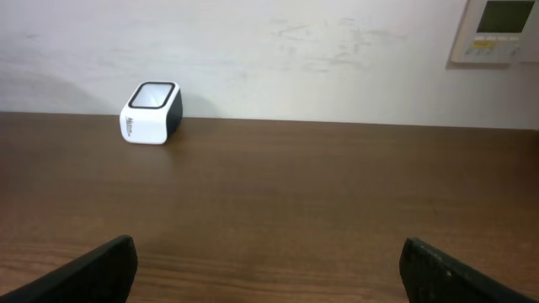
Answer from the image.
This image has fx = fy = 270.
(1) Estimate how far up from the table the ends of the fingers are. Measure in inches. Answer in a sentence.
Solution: To bring its tips level with the table, the hand must descend 6.8 inches.
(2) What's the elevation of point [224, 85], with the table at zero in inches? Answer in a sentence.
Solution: Point [224, 85] is 3.1 inches above the table.
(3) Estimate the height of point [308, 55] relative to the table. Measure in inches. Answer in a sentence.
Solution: Relative to the table, the height of point [308, 55] is 5.8 inches.
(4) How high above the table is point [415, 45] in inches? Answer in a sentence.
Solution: Relative to the table, the height of point [415, 45] is 6.8 inches.
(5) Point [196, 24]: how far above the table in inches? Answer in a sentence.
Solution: Relative to the table, the height of point [196, 24] is 7.9 inches.
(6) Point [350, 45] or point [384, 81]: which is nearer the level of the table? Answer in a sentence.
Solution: The one that's lower is point [384, 81].
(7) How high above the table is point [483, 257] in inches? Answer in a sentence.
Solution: Relative to the table, the height of point [483, 257] is 0.0 inches.
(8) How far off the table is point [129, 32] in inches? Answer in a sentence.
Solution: Measured up from the table, point [129, 32] is at 7.2 inches.
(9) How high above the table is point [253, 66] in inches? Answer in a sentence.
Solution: Point [253, 66] is 4.8 inches above the table.
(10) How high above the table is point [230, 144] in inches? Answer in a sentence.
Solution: Relative to the table, the height of point [230, 144] is 0.0 inches.
